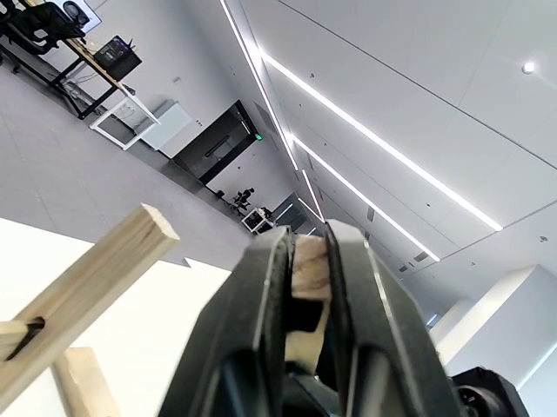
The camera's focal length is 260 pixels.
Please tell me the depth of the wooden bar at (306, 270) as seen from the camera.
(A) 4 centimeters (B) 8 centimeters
B

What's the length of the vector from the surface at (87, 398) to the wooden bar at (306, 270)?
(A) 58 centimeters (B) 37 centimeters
B

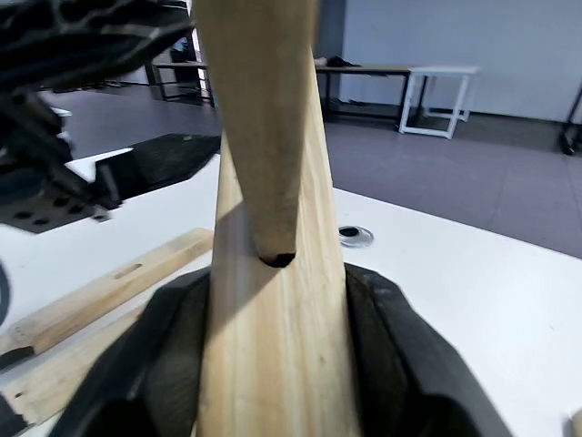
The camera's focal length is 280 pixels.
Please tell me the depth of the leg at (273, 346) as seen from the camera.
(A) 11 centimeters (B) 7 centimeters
B

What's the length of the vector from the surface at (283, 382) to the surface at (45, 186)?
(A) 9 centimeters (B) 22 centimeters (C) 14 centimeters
C

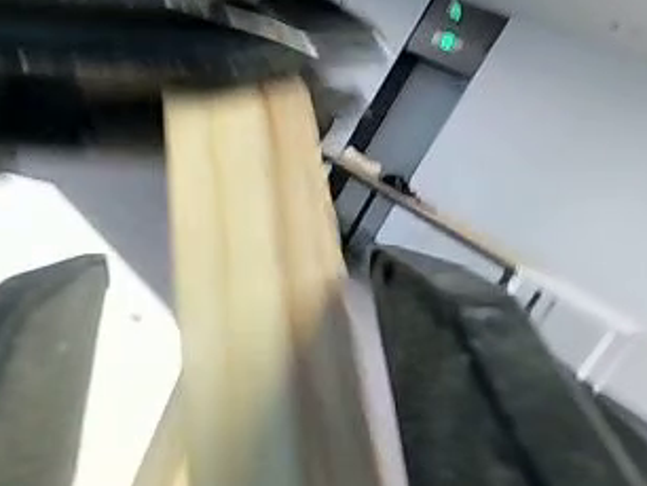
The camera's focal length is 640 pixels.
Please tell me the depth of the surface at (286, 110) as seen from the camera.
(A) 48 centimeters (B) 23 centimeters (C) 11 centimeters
C

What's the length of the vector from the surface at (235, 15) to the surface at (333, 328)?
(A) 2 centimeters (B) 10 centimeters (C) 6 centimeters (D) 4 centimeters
C

